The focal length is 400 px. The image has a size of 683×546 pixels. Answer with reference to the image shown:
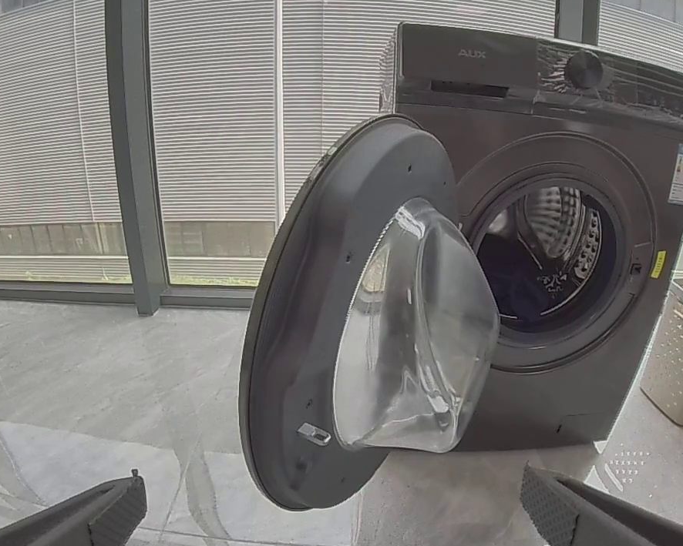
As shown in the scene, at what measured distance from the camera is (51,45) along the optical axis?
1.12 meters

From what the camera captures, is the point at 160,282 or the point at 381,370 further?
the point at 160,282

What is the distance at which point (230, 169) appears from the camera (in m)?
1.34

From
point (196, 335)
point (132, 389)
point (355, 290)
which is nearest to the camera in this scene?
point (355, 290)

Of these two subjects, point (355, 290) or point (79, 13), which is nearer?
point (355, 290)

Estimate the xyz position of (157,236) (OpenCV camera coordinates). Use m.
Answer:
(-0.675, -0.136, 1.387)

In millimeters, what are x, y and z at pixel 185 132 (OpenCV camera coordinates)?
(-537, -489, 1288)

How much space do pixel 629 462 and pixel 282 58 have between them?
1.50 metres

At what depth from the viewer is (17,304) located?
1.41m

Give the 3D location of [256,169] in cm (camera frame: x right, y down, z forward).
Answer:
(-29.2, -36.1, 134.4)

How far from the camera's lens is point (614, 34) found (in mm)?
1073

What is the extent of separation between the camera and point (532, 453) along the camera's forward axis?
0.83 m

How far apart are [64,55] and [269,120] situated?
0.81 m

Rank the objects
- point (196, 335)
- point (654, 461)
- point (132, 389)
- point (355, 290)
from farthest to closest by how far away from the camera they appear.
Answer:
point (196, 335) → point (132, 389) → point (654, 461) → point (355, 290)

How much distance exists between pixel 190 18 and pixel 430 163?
3.860 ft

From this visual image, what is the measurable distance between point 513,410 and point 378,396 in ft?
1.91

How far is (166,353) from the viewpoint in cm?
116.8

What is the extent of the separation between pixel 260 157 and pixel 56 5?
3.159 ft

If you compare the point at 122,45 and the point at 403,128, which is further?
the point at 122,45

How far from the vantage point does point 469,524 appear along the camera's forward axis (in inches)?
26.37

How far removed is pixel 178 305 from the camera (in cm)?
145.9

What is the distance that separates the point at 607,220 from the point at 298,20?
107.1 centimetres

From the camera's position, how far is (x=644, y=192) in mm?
605
